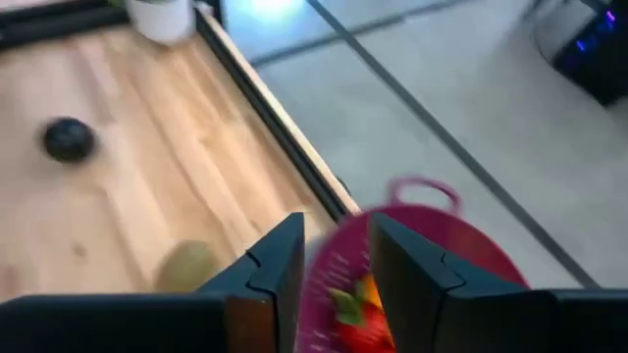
Please determine how far apart the strawberry at x=350, y=306 and the dark plum at x=68, y=139 are.
Roughly 0.387 metres
How far away does the dark plum at x=68, y=139 sit from the point where this was shot?
Roughly 0.384 metres
Give me the range from the camera to the strawberry at x=350, y=306.
Roughly 0.208 metres
